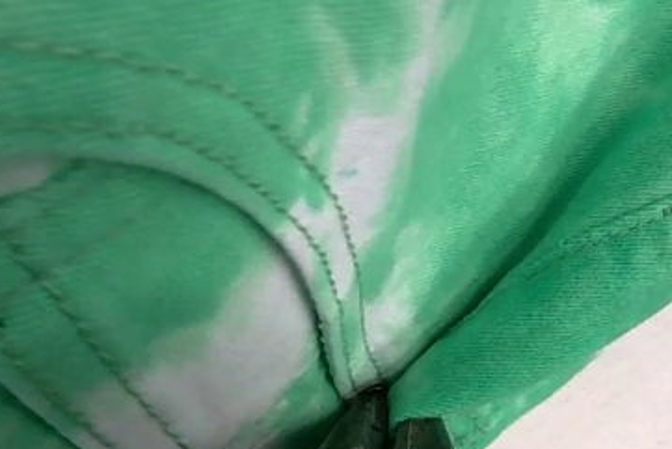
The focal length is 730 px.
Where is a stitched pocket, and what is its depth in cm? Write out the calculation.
Position in the image: (62, 319)
Edge pixels: (34, 411), (229, 206)
Size in the image = √((229 - 34)² + (411 - 206)²) = 283 px
Physical size ≈ 4.6 cm
Depth = focal length · physical size / size in the image = 730 · 4.6 / 283 = 11.9 cm
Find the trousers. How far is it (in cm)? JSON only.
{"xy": [120, 66], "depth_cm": 10.0}
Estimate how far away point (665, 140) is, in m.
0.148
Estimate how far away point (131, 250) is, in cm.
11.3
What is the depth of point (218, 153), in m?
0.112
